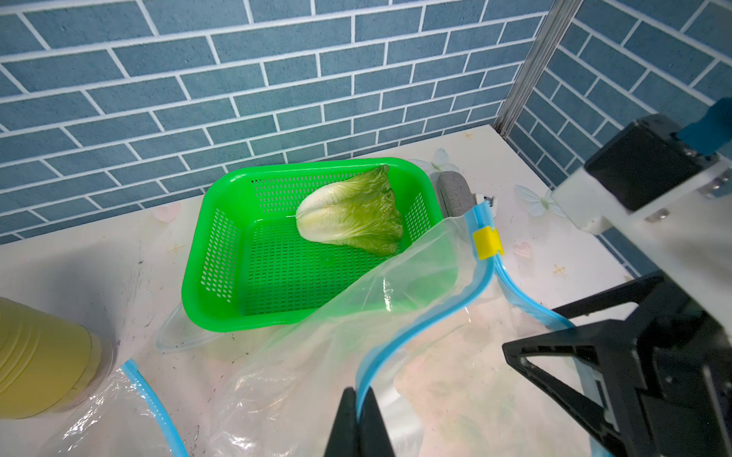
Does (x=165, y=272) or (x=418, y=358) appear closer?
(x=418, y=358)

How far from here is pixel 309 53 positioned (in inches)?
16.40

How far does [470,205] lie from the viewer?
49.3 centimetres

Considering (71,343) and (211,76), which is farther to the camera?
(211,76)

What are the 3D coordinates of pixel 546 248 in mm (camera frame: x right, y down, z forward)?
(363, 6, 491)

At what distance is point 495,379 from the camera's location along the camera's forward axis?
14.79 inches

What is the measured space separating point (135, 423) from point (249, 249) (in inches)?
10.59

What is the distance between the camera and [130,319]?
410 millimetres

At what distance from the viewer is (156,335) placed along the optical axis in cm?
39.9

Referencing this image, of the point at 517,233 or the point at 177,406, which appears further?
the point at 517,233

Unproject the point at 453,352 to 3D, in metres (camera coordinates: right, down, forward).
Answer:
(0.146, 0.155, 0.393)

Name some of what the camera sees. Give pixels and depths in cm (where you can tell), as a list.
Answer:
- green mesh basket (222, 284)
- grey cylinder (455, 194): 49.8 cm
- yellow slider (488, 242)
- clear zipper bag (396, 301)
- chinese cabbages (350, 215): 40.5 cm

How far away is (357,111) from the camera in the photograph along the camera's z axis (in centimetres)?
52.8

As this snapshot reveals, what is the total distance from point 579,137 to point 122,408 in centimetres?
90.6

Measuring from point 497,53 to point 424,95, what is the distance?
0.167 metres

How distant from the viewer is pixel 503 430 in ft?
1.135

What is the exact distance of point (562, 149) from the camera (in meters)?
0.571

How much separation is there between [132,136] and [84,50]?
0.119 meters
